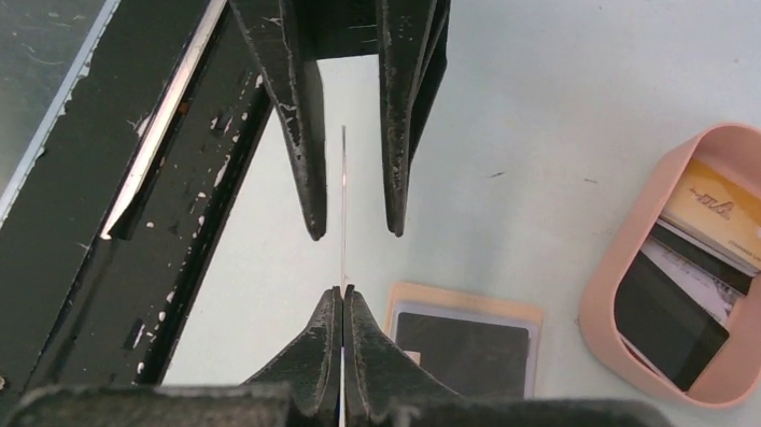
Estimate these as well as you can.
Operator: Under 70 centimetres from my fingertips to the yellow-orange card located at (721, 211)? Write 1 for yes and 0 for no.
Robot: 1
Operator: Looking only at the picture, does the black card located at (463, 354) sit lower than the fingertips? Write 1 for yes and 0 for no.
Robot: 1.
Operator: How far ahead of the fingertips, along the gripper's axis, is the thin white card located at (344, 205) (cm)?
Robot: 14.3 centimetres.
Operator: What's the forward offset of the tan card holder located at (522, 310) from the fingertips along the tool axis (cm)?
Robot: 8.2 centimetres.
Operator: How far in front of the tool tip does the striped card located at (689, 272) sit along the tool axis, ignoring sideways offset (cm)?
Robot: 10.4 centimetres.
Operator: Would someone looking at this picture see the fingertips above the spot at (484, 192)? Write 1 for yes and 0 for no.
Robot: 0.
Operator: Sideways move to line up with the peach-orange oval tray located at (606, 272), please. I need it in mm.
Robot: 171 millimetres to the right.
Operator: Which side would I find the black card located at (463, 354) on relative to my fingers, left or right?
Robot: Right.
